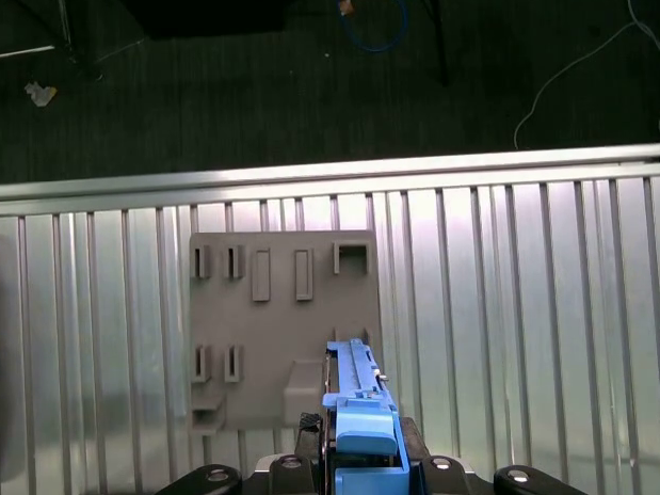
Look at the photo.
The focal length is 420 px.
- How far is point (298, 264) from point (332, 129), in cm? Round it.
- 92 centimeters or so.
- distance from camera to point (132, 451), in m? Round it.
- I'd estimate 0.46 meters.
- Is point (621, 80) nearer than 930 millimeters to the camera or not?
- nope
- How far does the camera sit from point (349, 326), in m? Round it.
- I'd say 0.46 meters.
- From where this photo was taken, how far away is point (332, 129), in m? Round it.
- I'd estimate 1.30 meters.
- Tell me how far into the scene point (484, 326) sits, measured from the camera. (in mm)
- 472 millimeters from the camera.
